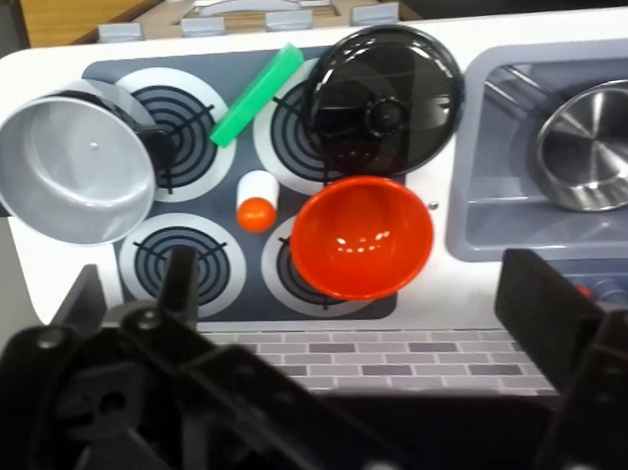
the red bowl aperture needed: 11cm
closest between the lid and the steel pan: the lid
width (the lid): 12cm
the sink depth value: 50cm
